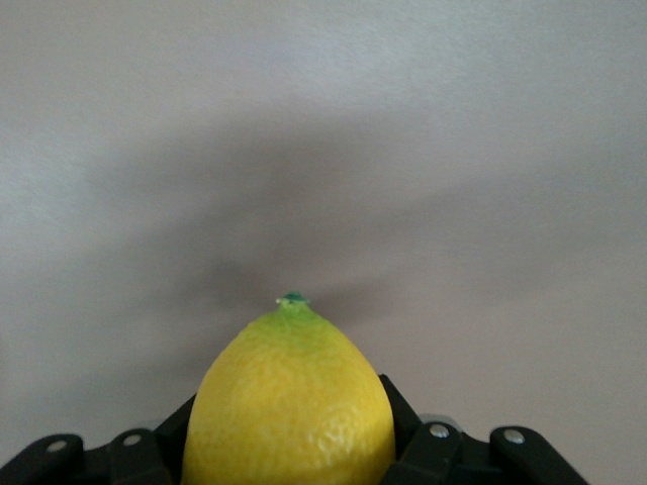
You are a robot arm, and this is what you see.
closest to lens, the spot at (539, 460) or the spot at (521, 367)	spot at (539, 460)
the spot at (333, 367) vs the spot at (615, 60) nearer camera	spot at (333, 367)
the spot at (615, 60) ↔ the spot at (539, 460) distance (cm)	21.2
the spot at (620, 49) z distance from camera (cm)	20.4
